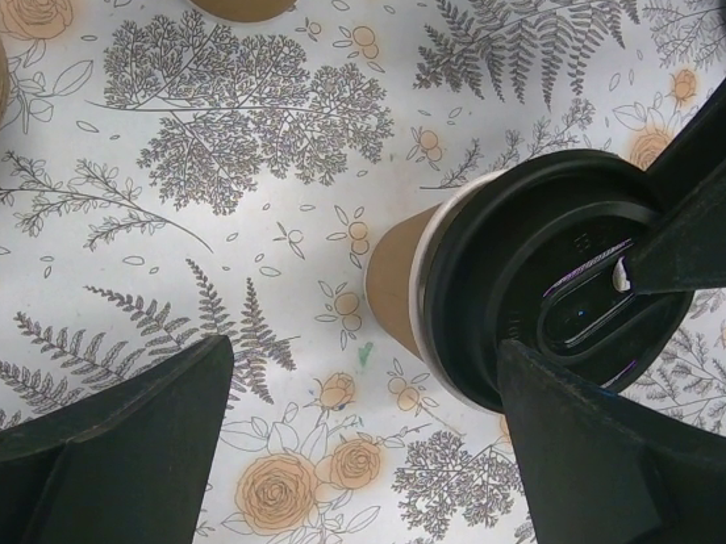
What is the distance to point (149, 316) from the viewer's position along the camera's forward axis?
0.754 ft

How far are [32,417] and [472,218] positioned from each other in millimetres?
200

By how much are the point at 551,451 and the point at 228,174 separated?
187 mm

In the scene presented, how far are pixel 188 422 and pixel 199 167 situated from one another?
148 millimetres

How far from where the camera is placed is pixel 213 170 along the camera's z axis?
0.24 m

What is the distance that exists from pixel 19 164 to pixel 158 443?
17.1 centimetres

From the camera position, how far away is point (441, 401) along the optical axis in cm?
27.5

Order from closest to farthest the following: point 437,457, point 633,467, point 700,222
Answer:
point 633,467
point 700,222
point 437,457

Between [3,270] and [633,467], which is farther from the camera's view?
[3,270]

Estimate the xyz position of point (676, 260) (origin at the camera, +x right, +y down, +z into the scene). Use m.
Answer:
(0.087, -0.003, 0.141)

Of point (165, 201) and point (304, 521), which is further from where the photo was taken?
point (304, 521)

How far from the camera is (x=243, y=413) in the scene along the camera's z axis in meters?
0.24

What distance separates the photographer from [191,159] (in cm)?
23.4

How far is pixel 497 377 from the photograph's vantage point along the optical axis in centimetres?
15.0

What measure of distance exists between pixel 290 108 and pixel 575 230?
0.16 m

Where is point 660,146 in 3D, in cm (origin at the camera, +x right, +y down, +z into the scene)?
(18.5, -7.8, 31.9)

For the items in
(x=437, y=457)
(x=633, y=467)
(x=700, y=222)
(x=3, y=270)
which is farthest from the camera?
(x=437, y=457)

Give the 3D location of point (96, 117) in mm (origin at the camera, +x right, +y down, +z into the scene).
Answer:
(-114, -66, 222)

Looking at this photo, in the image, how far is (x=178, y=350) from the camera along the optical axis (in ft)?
0.77

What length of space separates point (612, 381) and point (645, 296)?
0.03m

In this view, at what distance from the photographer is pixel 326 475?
0.26 m

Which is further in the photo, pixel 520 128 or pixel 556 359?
pixel 520 128

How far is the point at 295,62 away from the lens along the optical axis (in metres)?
0.25
